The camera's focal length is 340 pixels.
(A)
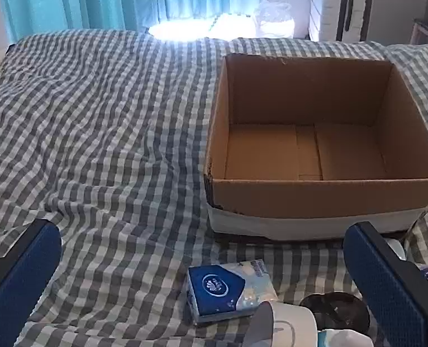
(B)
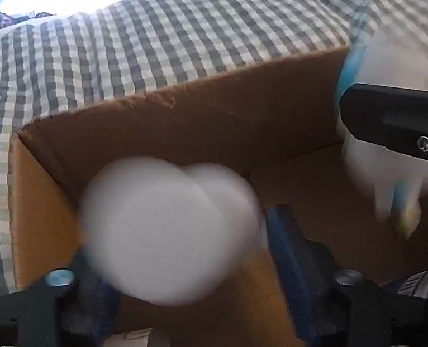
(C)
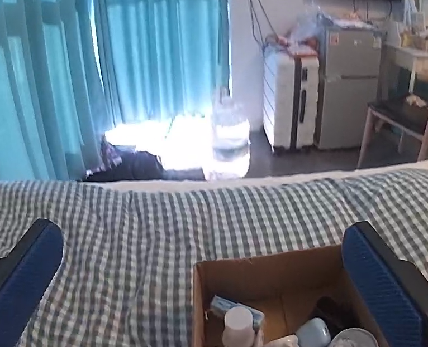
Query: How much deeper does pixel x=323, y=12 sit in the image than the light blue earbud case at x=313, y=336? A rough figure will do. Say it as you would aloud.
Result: One hundred sixty-five centimetres.
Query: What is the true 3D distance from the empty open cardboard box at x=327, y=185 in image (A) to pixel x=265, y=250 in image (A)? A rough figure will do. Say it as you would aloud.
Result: Eleven centimetres.
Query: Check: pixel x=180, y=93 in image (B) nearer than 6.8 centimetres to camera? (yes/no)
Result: No.
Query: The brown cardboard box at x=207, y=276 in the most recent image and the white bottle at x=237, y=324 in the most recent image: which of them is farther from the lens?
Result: The brown cardboard box.
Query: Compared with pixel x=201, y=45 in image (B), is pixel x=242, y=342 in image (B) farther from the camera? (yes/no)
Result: No.
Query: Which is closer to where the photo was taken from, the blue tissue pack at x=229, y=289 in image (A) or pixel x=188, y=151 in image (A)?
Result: The blue tissue pack at x=229, y=289 in image (A).
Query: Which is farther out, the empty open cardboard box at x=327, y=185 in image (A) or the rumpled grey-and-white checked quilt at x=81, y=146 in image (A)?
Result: The rumpled grey-and-white checked quilt.
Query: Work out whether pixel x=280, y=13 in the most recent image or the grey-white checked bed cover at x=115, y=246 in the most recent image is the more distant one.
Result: Pixel x=280, y=13 in the most recent image.
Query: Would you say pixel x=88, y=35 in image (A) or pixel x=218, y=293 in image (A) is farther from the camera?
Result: Pixel x=88, y=35 in image (A).
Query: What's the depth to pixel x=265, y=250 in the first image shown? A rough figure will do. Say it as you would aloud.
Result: Thirty-five centimetres.
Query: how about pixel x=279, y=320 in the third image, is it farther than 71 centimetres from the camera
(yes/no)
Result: No.
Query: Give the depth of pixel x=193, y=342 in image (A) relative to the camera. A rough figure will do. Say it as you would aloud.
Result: Twenty-five centimetres.
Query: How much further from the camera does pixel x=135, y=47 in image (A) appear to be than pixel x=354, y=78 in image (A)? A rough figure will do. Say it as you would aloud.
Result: Twenty-four centimetres.
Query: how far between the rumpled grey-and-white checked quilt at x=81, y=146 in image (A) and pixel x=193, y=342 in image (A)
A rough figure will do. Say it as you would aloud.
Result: Thirty centimetres.
